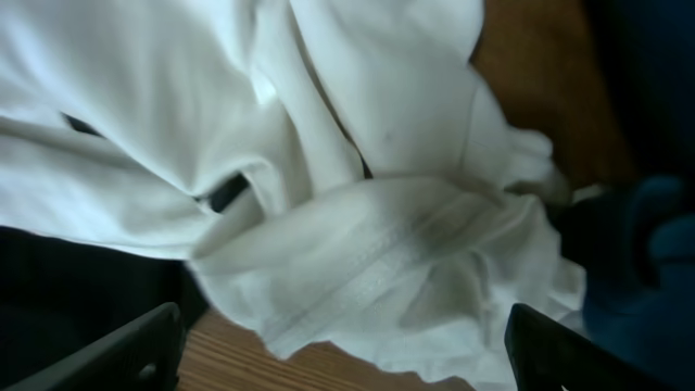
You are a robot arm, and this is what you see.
Give me the fingertip distance to the white garment at (358, 250).
(A) 3.9 cm
(B) 2.5 cm
A
